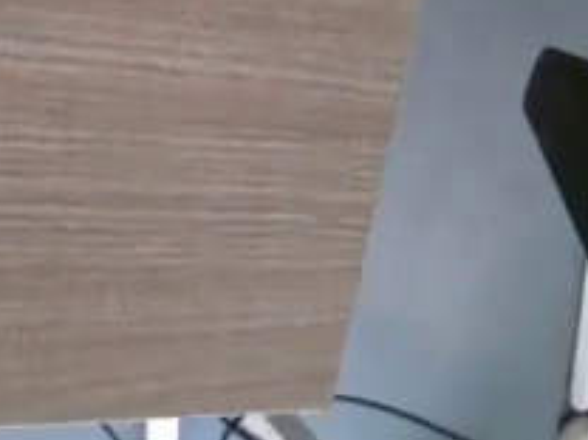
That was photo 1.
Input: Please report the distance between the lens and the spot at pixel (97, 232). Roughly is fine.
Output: 28cm
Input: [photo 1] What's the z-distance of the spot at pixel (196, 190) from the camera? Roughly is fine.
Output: 29cm
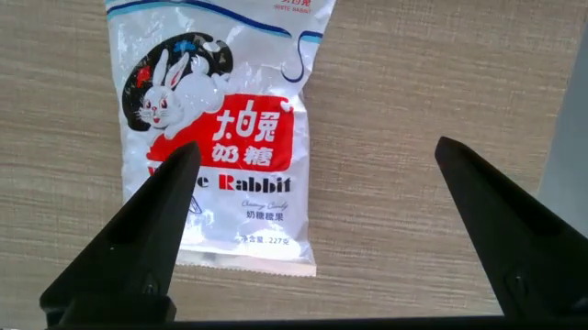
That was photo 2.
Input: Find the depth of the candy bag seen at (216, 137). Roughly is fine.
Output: 17cm
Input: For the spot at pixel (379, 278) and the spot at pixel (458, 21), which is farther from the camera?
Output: the spot at pixel (379, 278)
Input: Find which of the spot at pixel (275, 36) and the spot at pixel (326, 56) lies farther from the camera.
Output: the spot at pixel (326, 56)
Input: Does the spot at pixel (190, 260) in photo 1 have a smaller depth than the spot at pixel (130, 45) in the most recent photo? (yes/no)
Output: no
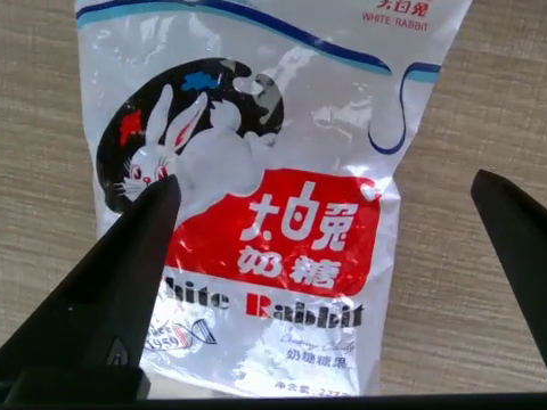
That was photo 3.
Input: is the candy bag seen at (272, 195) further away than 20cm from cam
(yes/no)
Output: no
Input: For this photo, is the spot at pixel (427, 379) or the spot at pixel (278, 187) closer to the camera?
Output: the spot at pixel (278, 187)
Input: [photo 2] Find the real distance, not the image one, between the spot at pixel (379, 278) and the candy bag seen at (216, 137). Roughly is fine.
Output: 16cm
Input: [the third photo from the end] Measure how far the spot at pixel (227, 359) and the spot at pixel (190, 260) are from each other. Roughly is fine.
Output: 4cm
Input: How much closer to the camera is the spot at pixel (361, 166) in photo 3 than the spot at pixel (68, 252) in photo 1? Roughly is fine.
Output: 16cm
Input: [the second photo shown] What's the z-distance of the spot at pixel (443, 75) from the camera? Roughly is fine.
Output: 20cm
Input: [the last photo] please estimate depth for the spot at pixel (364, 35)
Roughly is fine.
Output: 11cm
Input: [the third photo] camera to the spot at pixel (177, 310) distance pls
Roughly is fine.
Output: 14cm
